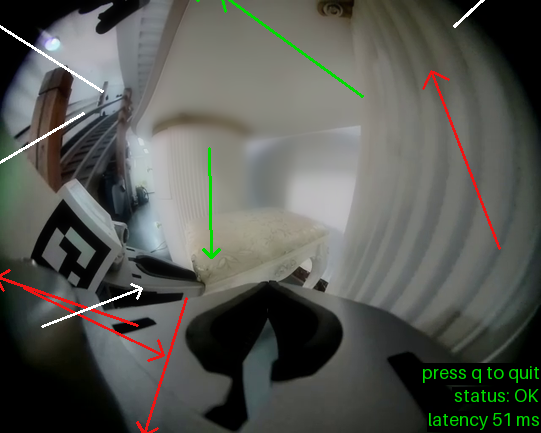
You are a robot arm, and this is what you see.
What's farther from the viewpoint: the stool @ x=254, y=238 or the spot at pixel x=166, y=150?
The spot at pixel x=166, y=150
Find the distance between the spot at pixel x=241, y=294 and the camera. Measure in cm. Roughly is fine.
Approx. 8 cm
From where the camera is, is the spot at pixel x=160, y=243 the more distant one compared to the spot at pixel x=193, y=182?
Yes
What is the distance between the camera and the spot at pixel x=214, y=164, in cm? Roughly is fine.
Approx. 36 cm
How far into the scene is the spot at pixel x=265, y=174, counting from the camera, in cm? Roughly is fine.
Approx. 70 cm
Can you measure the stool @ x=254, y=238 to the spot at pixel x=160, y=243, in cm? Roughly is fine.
Approx. 122 cm
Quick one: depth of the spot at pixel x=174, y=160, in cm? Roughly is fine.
Approx. 31 cm
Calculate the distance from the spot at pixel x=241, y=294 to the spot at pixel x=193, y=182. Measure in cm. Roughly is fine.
Approx. 38 cm
